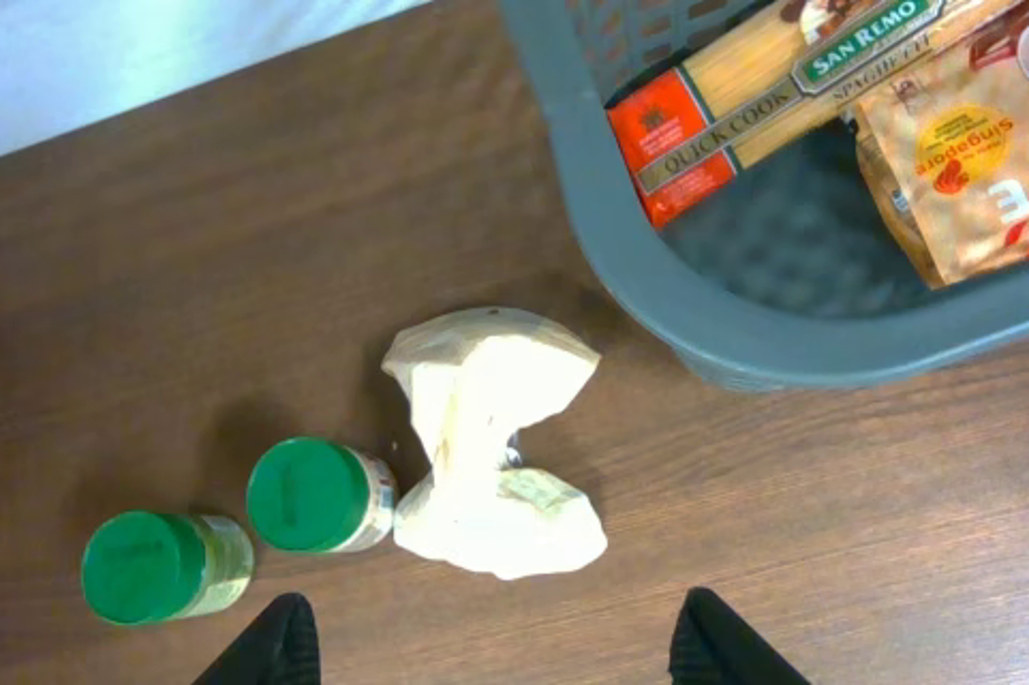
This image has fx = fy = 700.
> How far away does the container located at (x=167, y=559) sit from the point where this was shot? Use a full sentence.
In this image, the depth of the container located at (x=167, y=559) is roughly 40.1 centimetres.
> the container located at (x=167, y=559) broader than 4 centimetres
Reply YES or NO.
YES.
